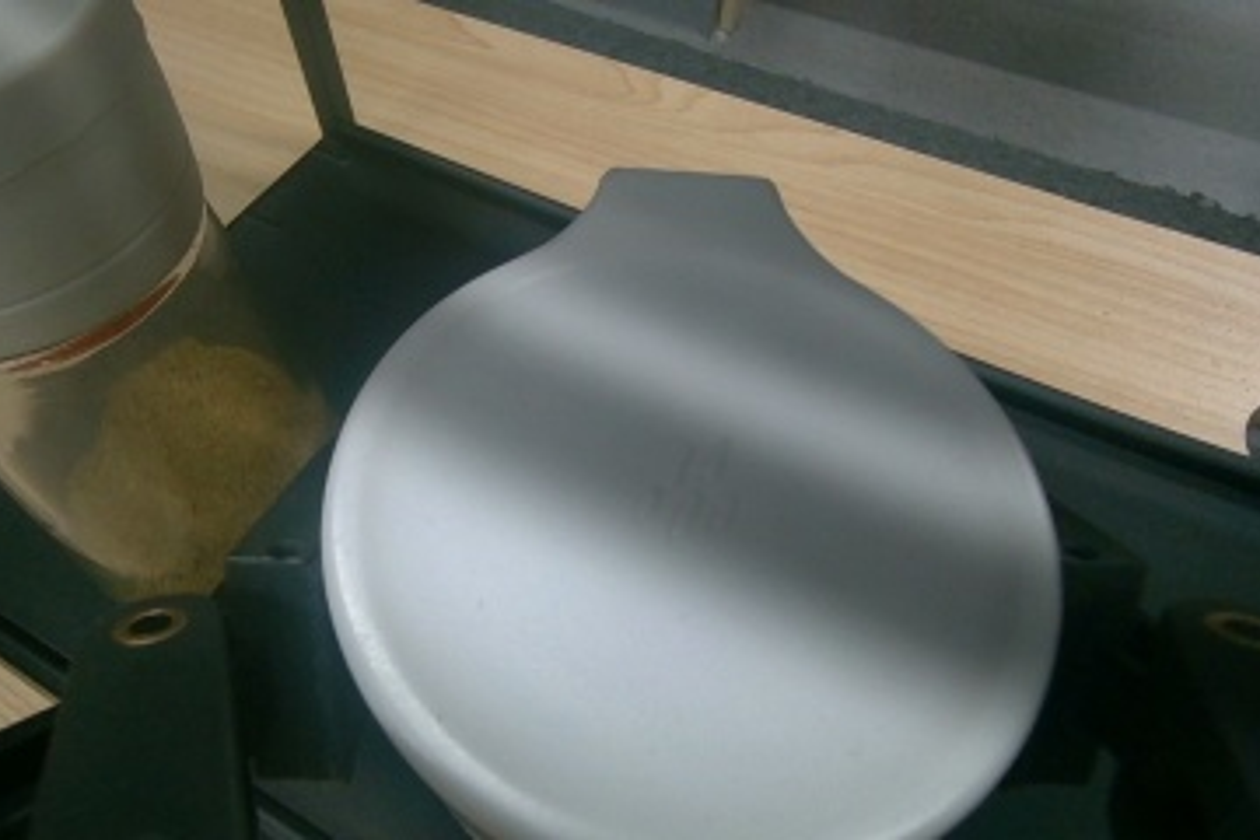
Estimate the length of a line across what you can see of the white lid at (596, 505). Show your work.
Actual size ≈ 7.1 cm
Endpoints: (327, 505), (1044, 505)
Apparent size = 1044 − 327 = 717 px
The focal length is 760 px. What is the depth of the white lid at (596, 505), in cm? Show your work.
Distance from the camera = focal length × actual size / apparent size = 760 × 7.1 / 717 = 7.5 cm
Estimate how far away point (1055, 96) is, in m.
1.474
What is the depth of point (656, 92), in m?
0.383
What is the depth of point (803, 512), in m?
0.074
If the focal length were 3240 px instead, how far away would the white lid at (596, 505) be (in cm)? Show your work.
Distance from the camera = focal length × actual size / apparent size = 3240 × 7.1 / 717 = 32.1 cm
